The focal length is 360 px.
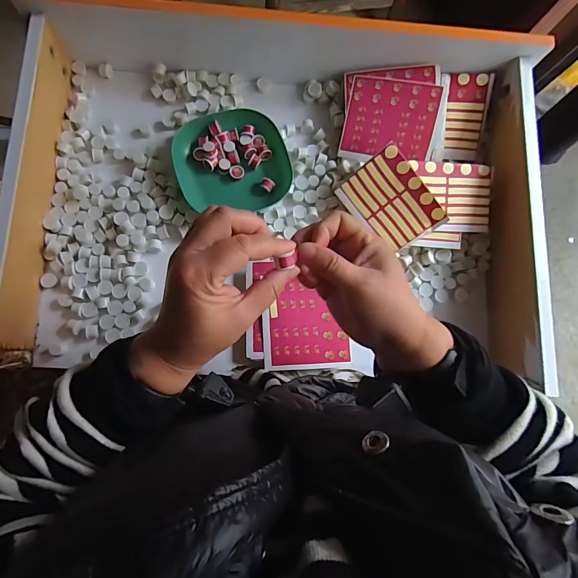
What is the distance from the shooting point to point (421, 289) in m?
0.47

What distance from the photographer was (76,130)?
438mm

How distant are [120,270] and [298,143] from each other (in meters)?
0.28

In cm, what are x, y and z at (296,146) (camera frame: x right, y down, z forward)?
(0.8, -18.7, 48.0)

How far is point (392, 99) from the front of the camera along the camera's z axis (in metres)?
0.47

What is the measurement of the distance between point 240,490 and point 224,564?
0.03m

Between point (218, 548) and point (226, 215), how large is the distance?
18.0 cm

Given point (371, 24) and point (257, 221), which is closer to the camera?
point (257, 221)

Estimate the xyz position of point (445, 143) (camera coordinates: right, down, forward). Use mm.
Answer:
(203, -191, 498)

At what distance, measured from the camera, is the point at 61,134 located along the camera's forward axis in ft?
1.42

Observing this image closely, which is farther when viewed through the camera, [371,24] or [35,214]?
[371,24]

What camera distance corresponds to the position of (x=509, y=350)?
1.464 feet

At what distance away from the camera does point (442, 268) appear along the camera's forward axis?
478 mm

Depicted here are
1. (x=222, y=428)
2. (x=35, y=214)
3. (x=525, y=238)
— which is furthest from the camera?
(x=525, y=238)

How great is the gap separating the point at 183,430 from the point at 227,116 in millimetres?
383

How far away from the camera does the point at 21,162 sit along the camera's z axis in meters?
0.36

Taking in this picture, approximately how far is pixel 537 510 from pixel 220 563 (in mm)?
131

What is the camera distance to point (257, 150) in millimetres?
460

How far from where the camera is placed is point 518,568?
0.439 ft

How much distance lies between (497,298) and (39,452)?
0.50 m

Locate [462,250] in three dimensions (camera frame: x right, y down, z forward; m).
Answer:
(0.217, -0.049, 0.483)

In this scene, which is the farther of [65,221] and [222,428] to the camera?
[65,221]

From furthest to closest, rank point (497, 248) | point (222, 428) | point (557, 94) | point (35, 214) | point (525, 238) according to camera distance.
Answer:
point (557, 94), point (497, 248), point (525, 238), point (35, 214), point (222, 428)
